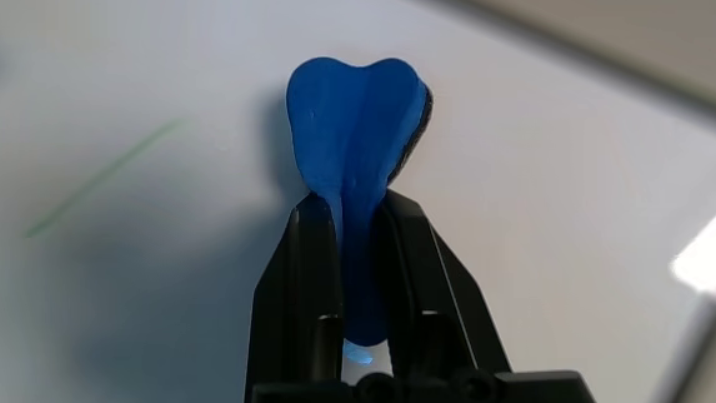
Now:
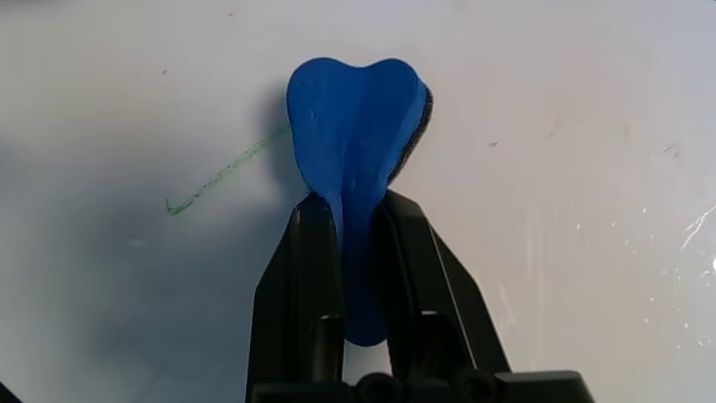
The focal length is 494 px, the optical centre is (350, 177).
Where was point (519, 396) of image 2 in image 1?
on the gripper
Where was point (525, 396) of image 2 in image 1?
on the gripper
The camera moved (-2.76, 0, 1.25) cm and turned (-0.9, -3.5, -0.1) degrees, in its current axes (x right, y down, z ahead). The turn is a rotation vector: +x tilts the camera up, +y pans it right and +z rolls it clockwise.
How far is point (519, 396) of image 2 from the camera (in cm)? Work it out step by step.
Same point in image 1: it moves with the camera, so can't triangulate
Depth ≈ 6.7 cm
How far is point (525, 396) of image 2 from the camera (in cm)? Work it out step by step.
Same point in image 1: it moves with the camera, so can't triangulate
Depth ≈ 6.7 cm
